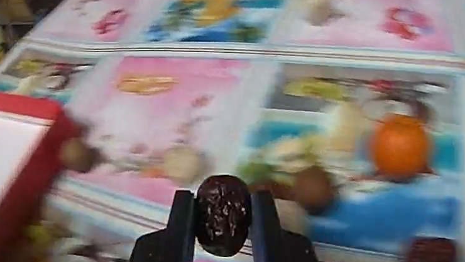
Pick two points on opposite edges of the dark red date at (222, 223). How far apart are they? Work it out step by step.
Physical span ≈ 2.7 cm
Edges: (221, 256), (224, 174)
Apparent span = sqrt((224 - 221)^2 + (256 - 174)^2) = 82 px
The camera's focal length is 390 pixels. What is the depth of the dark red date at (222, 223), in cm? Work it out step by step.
Depth = focal length * physical span / apparent span = 390 * 2.7 / 82 = 12.8 cm
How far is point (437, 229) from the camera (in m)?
0.155
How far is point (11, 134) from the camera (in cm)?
28.1
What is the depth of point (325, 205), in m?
0.170
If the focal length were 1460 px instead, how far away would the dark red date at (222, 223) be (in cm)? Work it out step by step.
Depth = focal length * physical span / apparent span = 1460 * 2.7 / 82 = 48.1 cm
